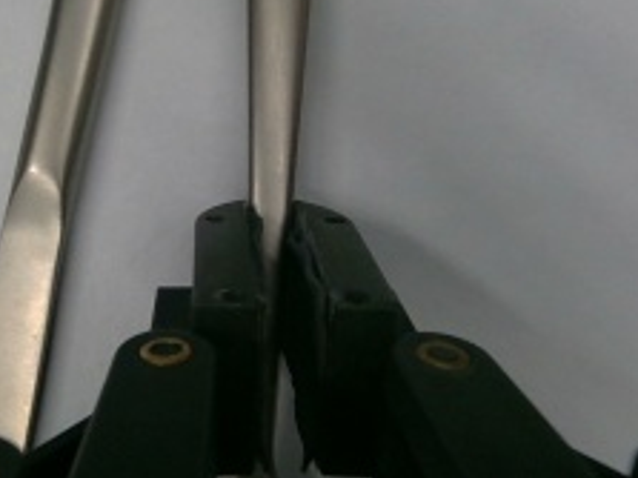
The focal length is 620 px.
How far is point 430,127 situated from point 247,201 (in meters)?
0.04

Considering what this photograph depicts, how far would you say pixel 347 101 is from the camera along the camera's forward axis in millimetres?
113

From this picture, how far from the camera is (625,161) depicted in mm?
121

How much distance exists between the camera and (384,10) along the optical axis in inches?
4.48

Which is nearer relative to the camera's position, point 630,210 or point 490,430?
point 490,430

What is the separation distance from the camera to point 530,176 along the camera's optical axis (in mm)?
118

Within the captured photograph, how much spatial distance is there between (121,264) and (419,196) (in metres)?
0.06

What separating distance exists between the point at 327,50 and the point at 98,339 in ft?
0.22

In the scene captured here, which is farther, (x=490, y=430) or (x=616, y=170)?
(x=616, y=170)

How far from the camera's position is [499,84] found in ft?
0.38

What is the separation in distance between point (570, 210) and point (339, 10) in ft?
0.18

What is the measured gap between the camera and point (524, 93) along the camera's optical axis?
0.12 metres

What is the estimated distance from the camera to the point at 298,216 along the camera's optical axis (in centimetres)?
9.3

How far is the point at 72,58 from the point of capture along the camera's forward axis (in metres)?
0.10

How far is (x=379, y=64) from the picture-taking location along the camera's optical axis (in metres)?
0.11

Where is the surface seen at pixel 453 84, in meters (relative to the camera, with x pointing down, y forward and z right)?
(-0.028, 0.116, 0.023)

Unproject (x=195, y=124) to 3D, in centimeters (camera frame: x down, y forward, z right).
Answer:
(-2.1, 10.9, -2.2)

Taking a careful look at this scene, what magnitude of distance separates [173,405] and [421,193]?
0.07 m

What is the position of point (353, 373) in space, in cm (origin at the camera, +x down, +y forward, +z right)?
(1.5, 7.3, 0.3)

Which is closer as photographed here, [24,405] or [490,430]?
[490,430]

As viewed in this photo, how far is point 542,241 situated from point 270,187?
0.05m
